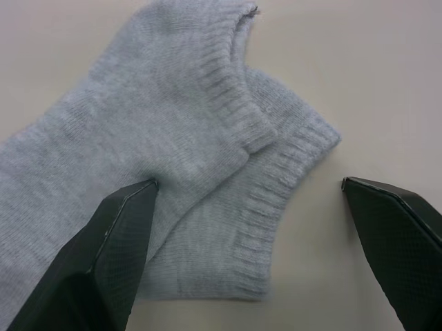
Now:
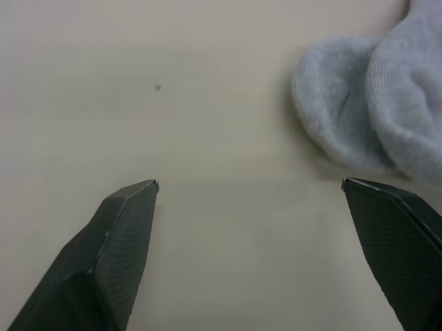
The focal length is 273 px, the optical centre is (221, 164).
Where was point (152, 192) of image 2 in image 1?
on the gripper
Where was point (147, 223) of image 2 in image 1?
on the gripper
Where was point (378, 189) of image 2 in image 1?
on the gripper
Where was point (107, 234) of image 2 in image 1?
on the gripper
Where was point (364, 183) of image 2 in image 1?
on the gripper
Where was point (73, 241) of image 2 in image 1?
on the gripper
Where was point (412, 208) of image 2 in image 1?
on the gripper
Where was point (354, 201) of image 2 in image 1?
on the gripper
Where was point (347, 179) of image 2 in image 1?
on the gripper
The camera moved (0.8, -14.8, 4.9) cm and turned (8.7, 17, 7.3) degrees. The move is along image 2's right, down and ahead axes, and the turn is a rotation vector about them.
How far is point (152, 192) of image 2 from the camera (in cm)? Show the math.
Match in image 1: it moves with the camera, so can't triangulate
Depth by eye ≈ 9.7 cm
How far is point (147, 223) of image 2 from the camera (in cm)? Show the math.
Match in image 1: it moves with the camera, so can't triangulate
Depth by eye ≈ 8.9 cm
